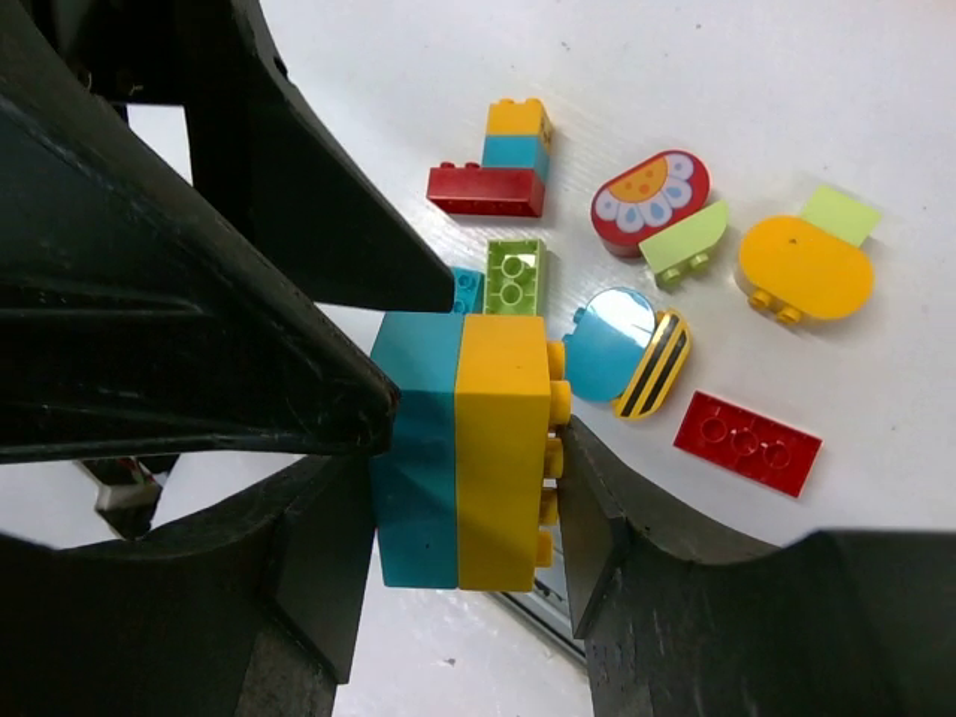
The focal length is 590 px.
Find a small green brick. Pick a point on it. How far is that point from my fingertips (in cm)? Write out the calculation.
Where the fingertips would meet: at (467, 429), depth ≈ 14.9 cm
Small green brick: at (516, 275), depth ≈ 33.4 cm
Forward = object depth - fingertip depth = 33.4 - 14.9 = 18.5 cm
Right of the fingertips ≈ 2.0 cm
Down from the fingertips ≈ -6.4 cm
Distance = √(forward² + right² + down²) = √(18.5² + 2.0² + (-6.4)²) = 19.7 cm
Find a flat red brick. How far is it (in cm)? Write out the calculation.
Position in the image: (746, 442)
Edge pixels: (685, 417), (810, 469)
Apparent size = √((810 - 685)² + (469 - 417)²) = 135 px
Actual size ≈ 6.4 cm
Depth = focal length × actual size / apparent size = 590 × 6.4 / 135 = 28.0 cm
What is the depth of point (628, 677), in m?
0.071
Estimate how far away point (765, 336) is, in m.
0.313
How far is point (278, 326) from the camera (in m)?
0.090
